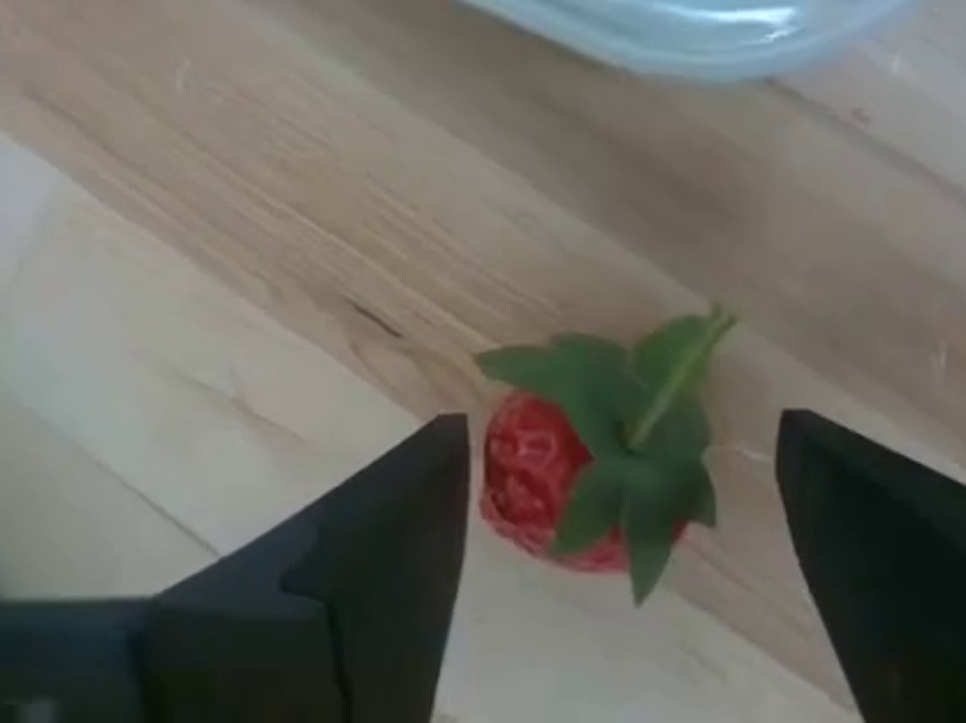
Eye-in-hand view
Input: I'm the arm. In my wrist camera, how far is the red strawberry at [564, 476] above or below where I'm pointing, in millimeters? Roughly is fine. Reply in plain English.
Output: Target offset 4 mm down.
Input: Could you tell me how far to the left or right the red strawberry at [564, 476] is from the fingers, in millimeters? Roughly is fine. Reply in plain English.
Output: 9 mm left, more or less.
Input: Let me know the depth of the red strawberry at [564, 476]. (in millimeters) Roughly is fine. Reply in plain English.
Output: Approximately 106 mm.
